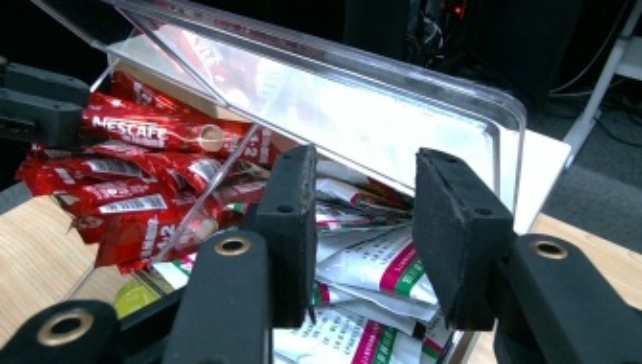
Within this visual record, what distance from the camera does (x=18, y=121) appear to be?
0.21 m

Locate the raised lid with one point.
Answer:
[330,102]

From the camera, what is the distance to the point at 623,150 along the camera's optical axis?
1.57m

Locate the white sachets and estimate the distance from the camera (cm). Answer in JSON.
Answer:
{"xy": [378, 271], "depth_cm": 17.1}

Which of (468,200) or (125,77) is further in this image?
(125,77)

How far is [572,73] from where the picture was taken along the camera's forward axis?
1.78 metres

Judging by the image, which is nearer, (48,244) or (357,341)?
(357,341)

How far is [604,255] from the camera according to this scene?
0.43 metres

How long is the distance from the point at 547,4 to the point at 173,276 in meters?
1.64

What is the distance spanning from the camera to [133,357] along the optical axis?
6.4 cm

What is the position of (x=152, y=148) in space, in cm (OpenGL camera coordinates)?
(-9.3, 1.9, -23.3)

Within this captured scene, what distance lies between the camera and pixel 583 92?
5.767ft

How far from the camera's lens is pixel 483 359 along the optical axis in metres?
0.36

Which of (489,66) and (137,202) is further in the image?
(489,66)

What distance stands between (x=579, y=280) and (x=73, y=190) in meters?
0.23

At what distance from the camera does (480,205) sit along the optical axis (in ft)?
0.26

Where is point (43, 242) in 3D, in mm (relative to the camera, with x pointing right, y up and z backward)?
(-315, -68, -481)

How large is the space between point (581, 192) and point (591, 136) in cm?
36.3

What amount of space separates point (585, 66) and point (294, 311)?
2.07 metres
